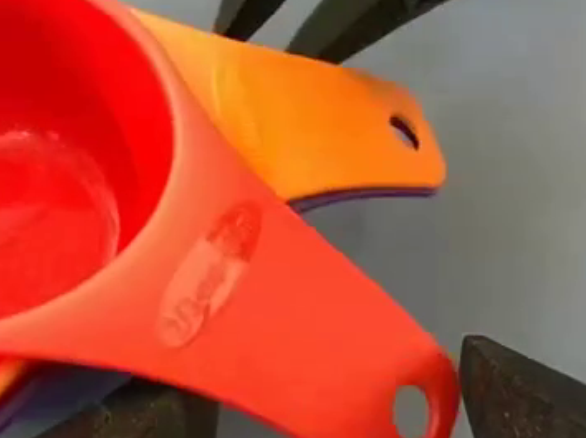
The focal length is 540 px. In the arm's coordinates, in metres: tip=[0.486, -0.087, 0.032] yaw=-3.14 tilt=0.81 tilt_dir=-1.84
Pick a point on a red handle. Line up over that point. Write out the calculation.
Red handle: at (307, 334)
Going straight down, the gripper lands at: (344, 358)
Offset right in the image ≈ -0.015 m
Offset up in the image ≈ -0.003 m
Image right, in the arm's axes = (cos(yaw), sin(yaw)) = (cos(-3.14), sin(-3.14)) = (-1.000, -0.002)
Image up, in the arm's axes = (-sin(yaw), cos(yaw)) = (0.002, -1.000)
Move = offset right × image right + offset up × image up = -0.015 × (-1.000, -0.002) + (-0.003) × (0.002, -1.000) = (0.015, 0.003) m
Goal = tip + move = (0.486, -0.087) + (0.015, 0.003) = (0.501, -0.084) m
Length of the move = √(0.015² + 0.003²) = 0.015 m
Lined up before the move (within 0.02 m)? 0.015 < 0.02, so yes
